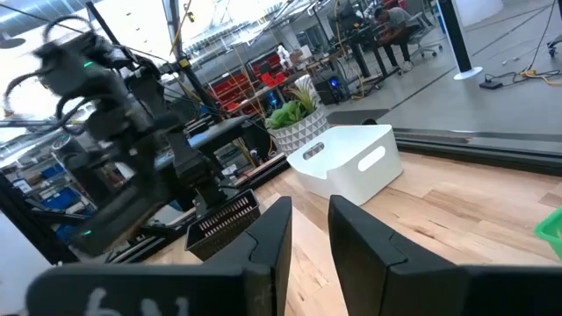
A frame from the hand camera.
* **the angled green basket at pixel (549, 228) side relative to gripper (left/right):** right
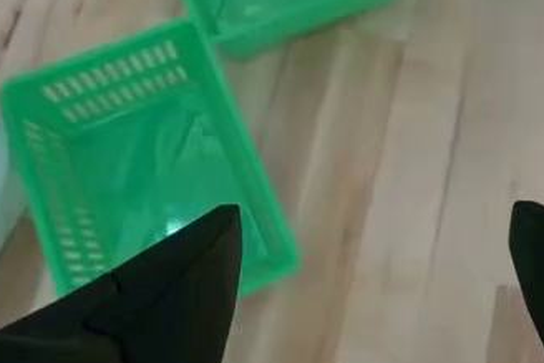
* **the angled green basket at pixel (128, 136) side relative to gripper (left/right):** left
